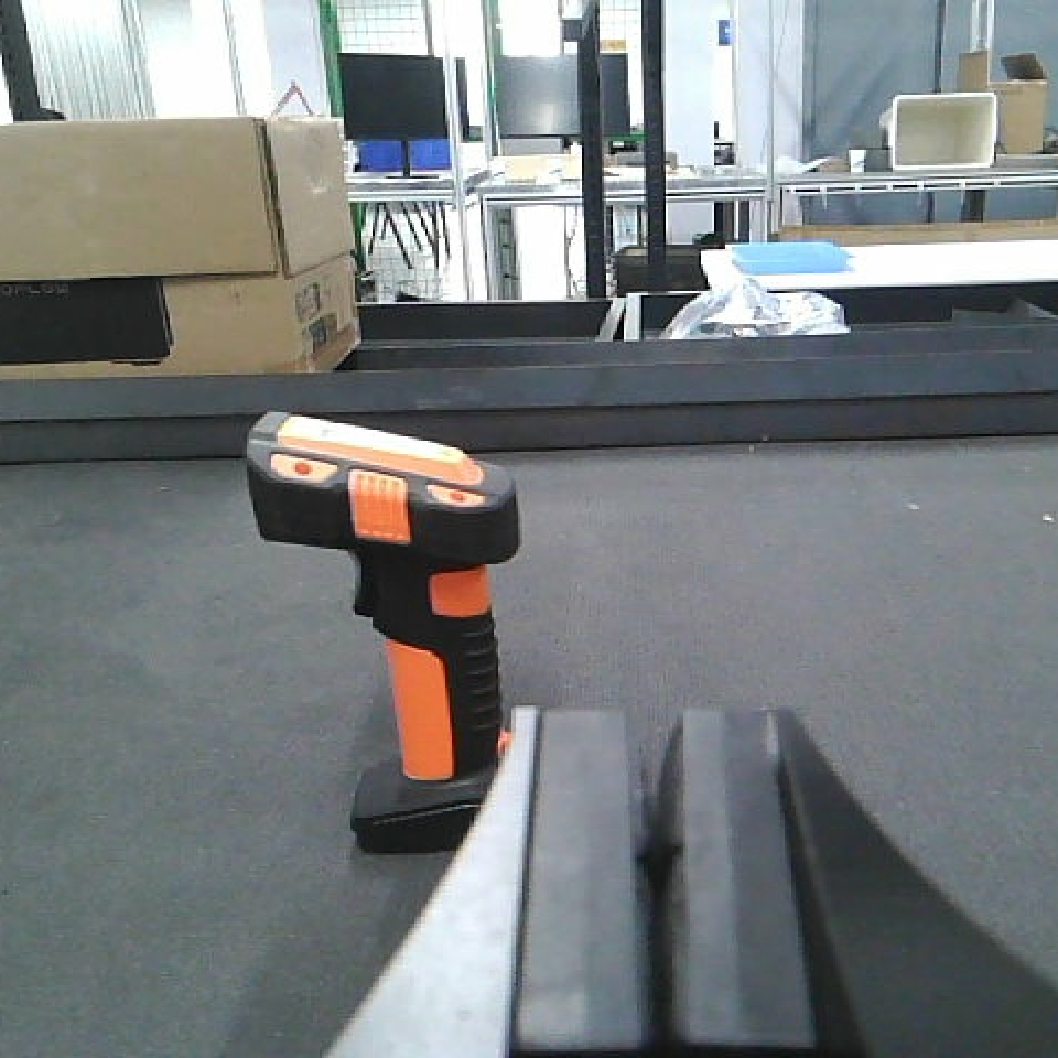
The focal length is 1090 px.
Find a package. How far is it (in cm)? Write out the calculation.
Position in the image: (181, 197)
Edges: (148, 119), (151, 276)
Apparent span = √((151 - 148)² + (276 - 119)²) = 157 px
Real span ≈ 13.0 cm
Depth = focal length × real span / apparent span = 1090 × 13.0 / 157 = 90.3 cm
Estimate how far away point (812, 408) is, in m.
0.974
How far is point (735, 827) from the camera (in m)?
0.097
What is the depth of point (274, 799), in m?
0.503
